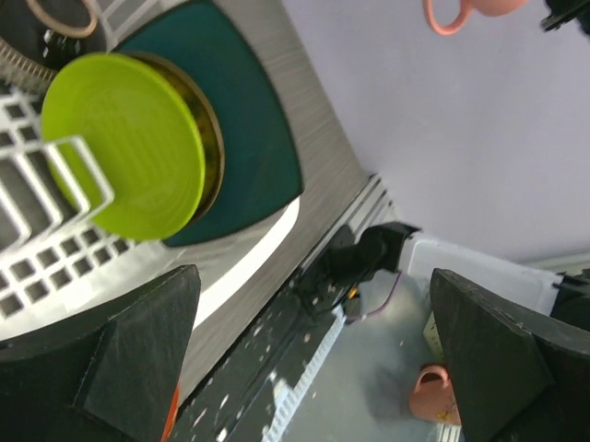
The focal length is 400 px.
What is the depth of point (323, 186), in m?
0.71
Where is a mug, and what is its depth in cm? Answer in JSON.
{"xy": [432, 398], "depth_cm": 72.6}
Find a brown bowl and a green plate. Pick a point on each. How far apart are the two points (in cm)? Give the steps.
Brown bowl: pixel (169, 71), depth ≈ 30.5 cm
Green plate: pixel (112, 103), depth ≈ 30.9 cm
Gap in the image plane ≈ 5.2 cm
Depth gap = 30.9 - 30.5 = 0.4 cm
Straight-line distance = √(gap in the image plane² + depth gap²) = √(5.2² + 0.4²) = 5.2 cm
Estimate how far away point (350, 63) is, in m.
0.79
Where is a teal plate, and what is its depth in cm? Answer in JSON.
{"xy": [191, 36], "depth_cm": 30.8}
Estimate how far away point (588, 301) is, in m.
0.42
